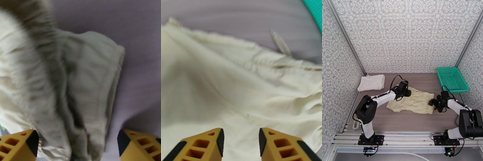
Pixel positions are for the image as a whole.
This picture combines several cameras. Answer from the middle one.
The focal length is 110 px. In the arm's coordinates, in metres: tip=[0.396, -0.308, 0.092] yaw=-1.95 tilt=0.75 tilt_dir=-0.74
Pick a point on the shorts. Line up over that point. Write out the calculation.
Shorts: at (234, 88)
Where the gripper would land: (222, 122)
Error right in the image ~ 0.017 m
Error up in the image ~ 0.051 m
Image right, in the arm's axes = (cos(yaw), sin(yaw)) = (cos(-1.95), sin(-1.95)) = (-0.370, -0.929)
Image up, in the arm's axes = (-sin(yaw), cos(yaw)) = (0.929, -0.370)
Move = error right * image right + error up * image up = 0.017 * (-0.370, -0.929) + 0.051 * (0.929, -0.370) = (0.041, -0.035) m
Goal = tip + move = (0.396, -0.308) + (0.041, -0.035) = (0.437, -0.343) m
Distance to move = sqrt(0.041**2 + (-0.035)**2) = 0.054 m
Lined up to begin with (within 0.02 m)? 0.054 >= 0.02, so no
